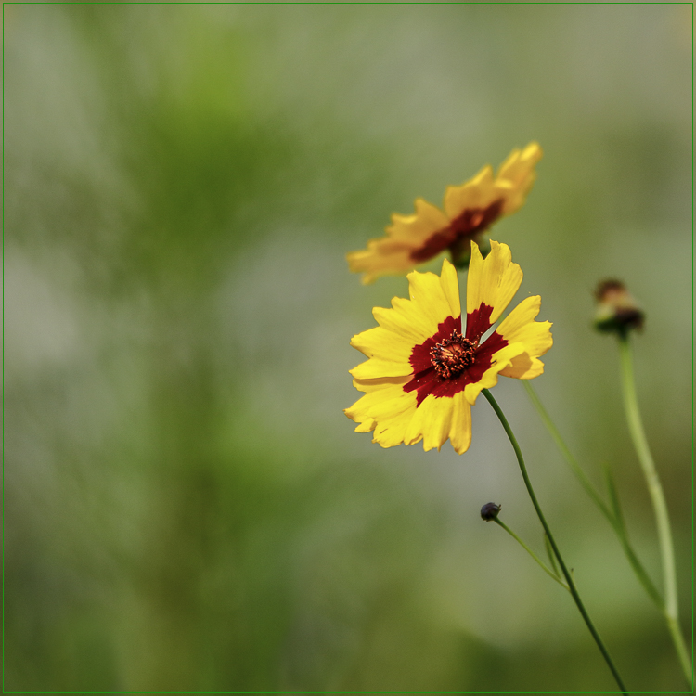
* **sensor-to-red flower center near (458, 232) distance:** 12.4 cm
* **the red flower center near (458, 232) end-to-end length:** 1.8 cm
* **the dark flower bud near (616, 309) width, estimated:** 0.8 cm
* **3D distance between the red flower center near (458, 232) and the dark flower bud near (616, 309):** 3.2 cm
